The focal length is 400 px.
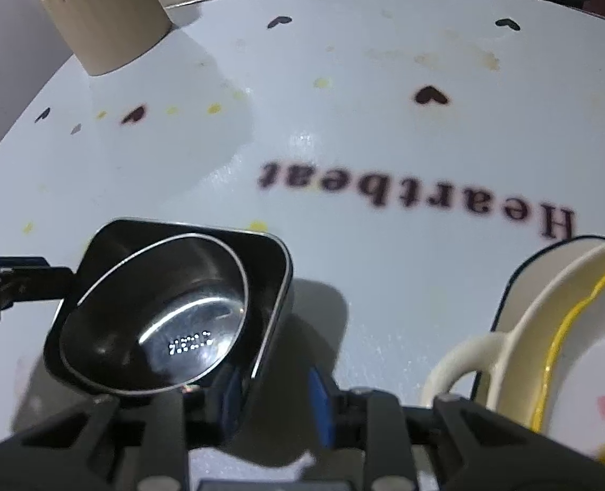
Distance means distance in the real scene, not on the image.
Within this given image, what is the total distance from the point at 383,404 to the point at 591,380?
133 mm

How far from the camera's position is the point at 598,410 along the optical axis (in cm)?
13.2

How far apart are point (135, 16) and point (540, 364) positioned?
0.541 metres

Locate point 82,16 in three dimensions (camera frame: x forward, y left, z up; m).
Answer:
(0.374, 0.265, 0.296)

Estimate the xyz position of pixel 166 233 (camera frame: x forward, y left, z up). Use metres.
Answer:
(0.193, 0.069, 0.007)

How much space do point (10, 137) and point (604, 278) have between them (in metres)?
0.677

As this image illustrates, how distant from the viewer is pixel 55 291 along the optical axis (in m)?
0.173

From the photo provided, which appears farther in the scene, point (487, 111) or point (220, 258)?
point (487, 111)

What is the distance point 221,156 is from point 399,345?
7.77 inches

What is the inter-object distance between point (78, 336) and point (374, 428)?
165 millimetres

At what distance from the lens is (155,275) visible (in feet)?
0.633

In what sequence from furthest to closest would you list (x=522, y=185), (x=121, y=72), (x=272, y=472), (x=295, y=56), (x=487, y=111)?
(x=121, y=72) > (x=295, y=56) > (x=487, y=111) > (x=522, y=185) > (x=272, y=472)

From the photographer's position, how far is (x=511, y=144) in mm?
251

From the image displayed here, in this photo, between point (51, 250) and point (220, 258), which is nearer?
point (220, 258)

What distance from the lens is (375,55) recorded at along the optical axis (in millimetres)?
334

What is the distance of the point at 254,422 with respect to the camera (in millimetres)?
193

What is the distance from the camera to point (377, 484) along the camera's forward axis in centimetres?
5.1

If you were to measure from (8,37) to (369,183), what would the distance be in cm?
101.9

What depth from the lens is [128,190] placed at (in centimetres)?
31.0

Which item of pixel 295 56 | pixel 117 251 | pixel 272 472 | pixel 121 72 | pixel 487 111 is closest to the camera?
pixel 272 472

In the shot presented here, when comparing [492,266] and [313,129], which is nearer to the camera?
[492,266]

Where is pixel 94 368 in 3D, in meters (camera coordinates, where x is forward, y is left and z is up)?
(0.171, 0.104, -0.060)

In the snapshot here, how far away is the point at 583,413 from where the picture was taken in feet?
0.439
